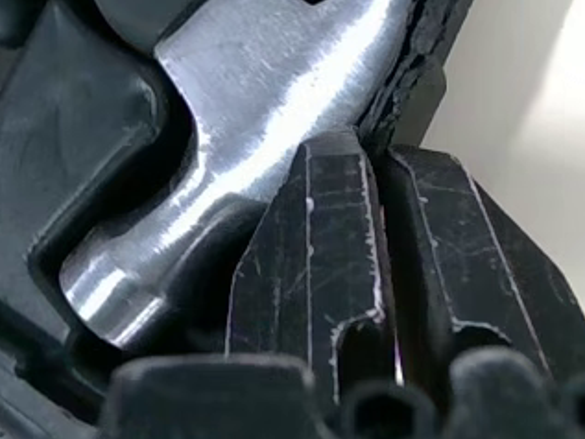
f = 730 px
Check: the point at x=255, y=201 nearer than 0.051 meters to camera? no
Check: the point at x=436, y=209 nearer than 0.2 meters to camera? yes
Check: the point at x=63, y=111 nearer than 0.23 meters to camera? yes
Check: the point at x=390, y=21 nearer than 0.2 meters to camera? yes
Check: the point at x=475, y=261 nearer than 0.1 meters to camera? yes
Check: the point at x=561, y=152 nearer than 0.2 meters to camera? yes
